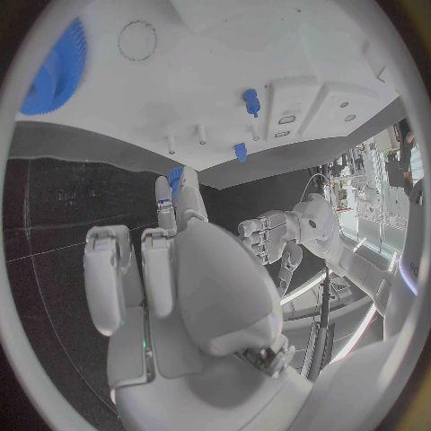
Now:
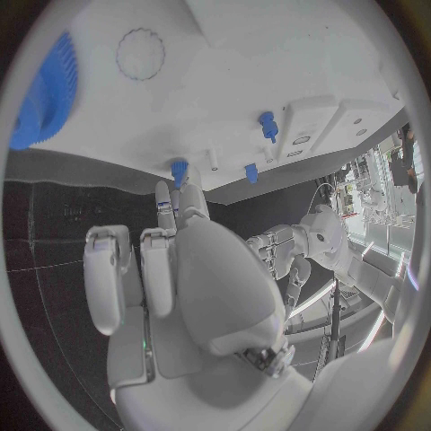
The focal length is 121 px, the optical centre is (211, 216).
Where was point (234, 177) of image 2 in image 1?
[225, 157]
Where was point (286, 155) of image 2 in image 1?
[274, 135]
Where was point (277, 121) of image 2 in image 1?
[260, 98]
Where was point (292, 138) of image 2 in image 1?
[277, 117]
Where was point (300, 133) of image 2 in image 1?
[284, 112]
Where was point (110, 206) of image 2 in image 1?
[105, 189]
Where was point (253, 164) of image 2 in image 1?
[242, 144]
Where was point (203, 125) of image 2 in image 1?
[192, 101]
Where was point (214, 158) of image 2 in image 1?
[202, 133]
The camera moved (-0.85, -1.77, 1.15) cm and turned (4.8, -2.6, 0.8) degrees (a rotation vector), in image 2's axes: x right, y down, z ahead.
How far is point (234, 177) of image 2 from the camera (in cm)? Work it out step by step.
In image 1: (225, 157)
Lens distortion: too large to triangulate
Estimated depth ≈ 25.3 cm
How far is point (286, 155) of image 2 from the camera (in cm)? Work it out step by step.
In image 1: (274, 135)
Lens distortion: too large to triangulate
Estimated depth ≈ 15.9 cm
